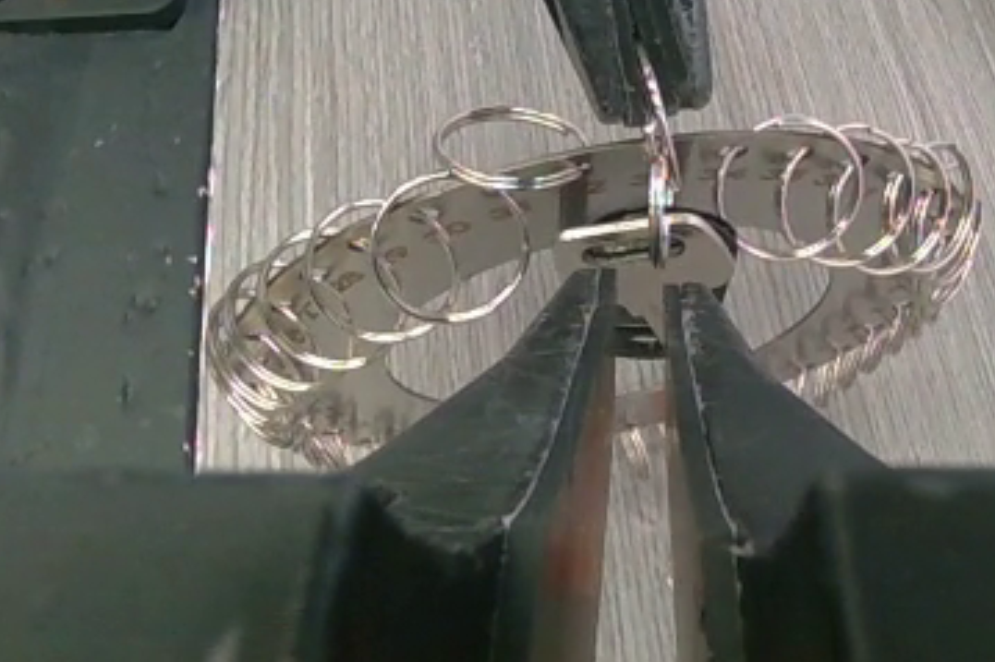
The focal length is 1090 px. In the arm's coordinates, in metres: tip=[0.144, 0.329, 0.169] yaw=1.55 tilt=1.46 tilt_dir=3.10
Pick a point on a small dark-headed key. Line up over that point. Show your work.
Small dark-headed key: at (644, 242)
Spot straight below the gripper: (621, 361)
Gap right in the picture ≈ 0.002 m
Gap up in the picture ≈ 0.012 m
Picture right, in the arm's axes = (cos(yaw), sin(yaw)) = (cos(1.55), sin(1.55)) = (0.021, 1.000)
Picture up, in the arm's axes = (-sin(yaw), cos(yaw)) = (-1.000, 0.021)
Move = gap right × picture right + gap up × picture up = 0.002 × (0.021, 1.000) + 0.012 × (-1.000, 0.021) = (-0.012, 0.002) m
Target = tip + move = (0.144, 0.329) + (-0.012, 0.002) = (0.132, 0.331) m
Distance to move = √((-0.012)² + 0.002²) = 0.012 m
Already lined up (within 0.02 m)? 0.012 < 0.02, so yes
